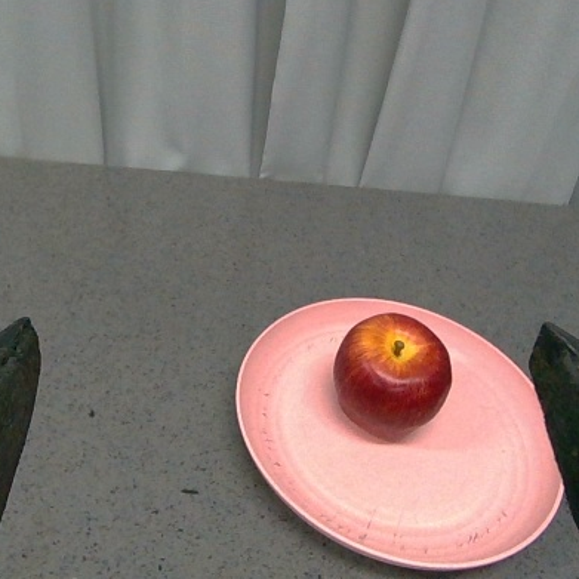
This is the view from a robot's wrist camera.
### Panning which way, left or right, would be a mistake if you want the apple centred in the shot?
left

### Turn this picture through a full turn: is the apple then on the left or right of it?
right

